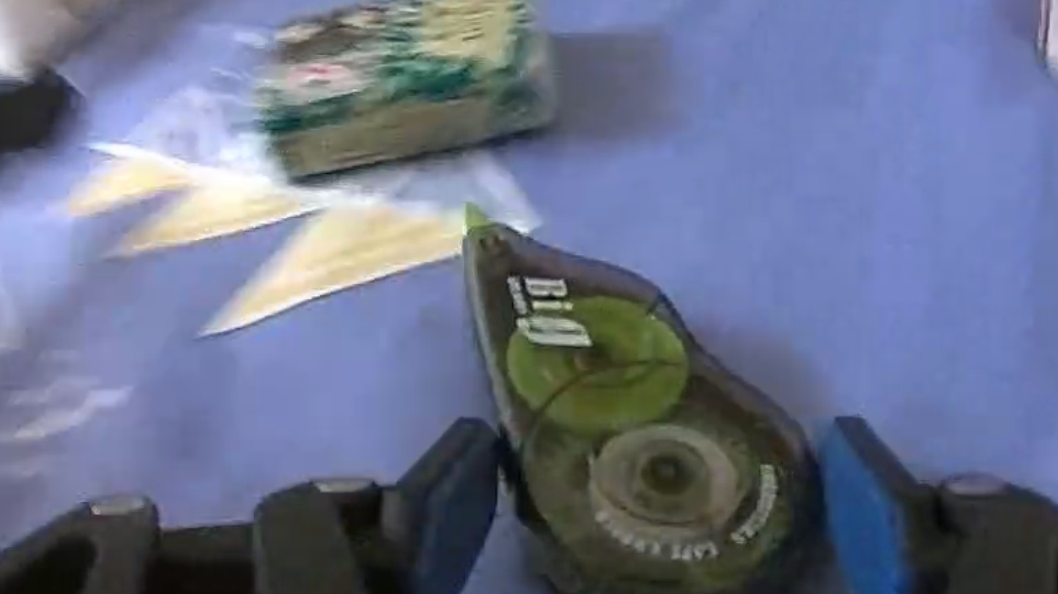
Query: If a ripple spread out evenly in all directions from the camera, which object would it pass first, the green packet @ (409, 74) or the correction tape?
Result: the correction tape
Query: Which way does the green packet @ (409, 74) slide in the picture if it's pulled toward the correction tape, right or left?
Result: right
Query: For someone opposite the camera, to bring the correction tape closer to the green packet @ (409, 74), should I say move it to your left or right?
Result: right
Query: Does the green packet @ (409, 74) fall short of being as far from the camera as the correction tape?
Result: no
